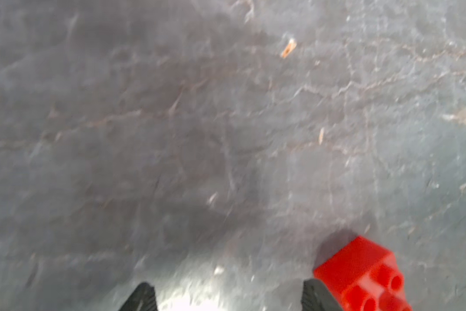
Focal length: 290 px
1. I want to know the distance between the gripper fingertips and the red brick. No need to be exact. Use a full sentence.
The separation between the fingertips and the red brick measures 68 millimeters.
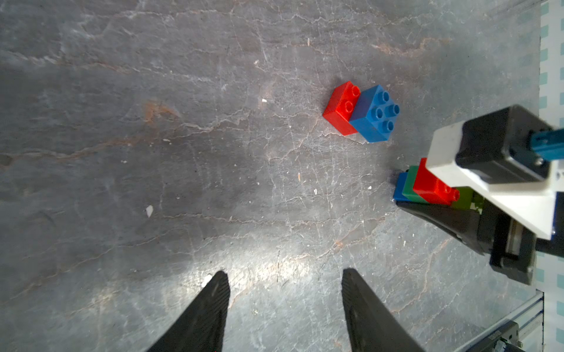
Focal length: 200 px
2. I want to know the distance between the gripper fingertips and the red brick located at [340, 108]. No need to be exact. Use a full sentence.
The separation between the fingertips and the red brick located at [340, 108] measures 135 millimeters.
